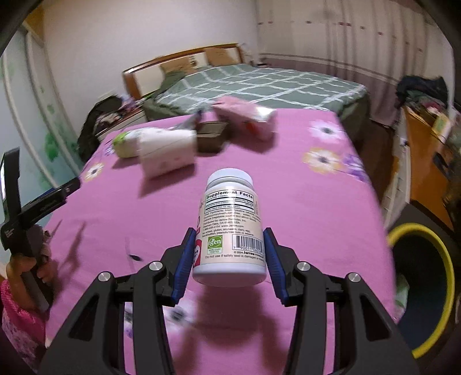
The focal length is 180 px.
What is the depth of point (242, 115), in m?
0.278
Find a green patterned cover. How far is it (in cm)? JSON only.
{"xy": [272, 87], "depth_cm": 120.0}
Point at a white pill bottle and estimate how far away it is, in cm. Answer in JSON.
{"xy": [229, 257], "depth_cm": 8.7}
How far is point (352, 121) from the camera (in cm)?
97.1
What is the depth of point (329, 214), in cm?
17.7
